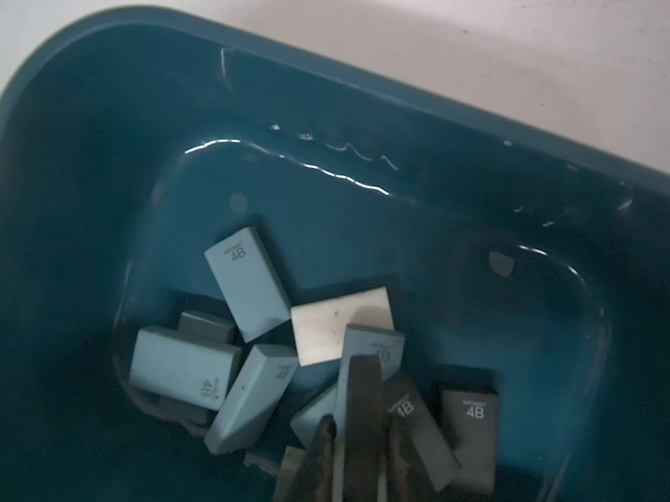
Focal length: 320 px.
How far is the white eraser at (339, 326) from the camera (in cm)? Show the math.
Actual span ≈ 4.5 cm
Edges: (295, 337), (391, 315)
Span in pixels = sqrt((391 - 295)^2 + (337 - 315)^2) = 98 px
Distance from the camera = focal length * actual span / span in pixels = 320 * 4.5 / 98 = 14.7 cm
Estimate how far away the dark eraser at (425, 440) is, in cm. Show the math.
Actual span ≈ 4.7 cm
Edges: (389, 379), (450, 482)
Span in pixels = sqrt((450 - 389)^2 + (482 - 379)^2) = 120 px
Distance from the camera = focal length * actual span / span in pixels = 320 * 4.7 / 120 = 12.5 cm
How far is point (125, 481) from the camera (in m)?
0.128
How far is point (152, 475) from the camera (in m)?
0.134
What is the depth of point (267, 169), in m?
0.154
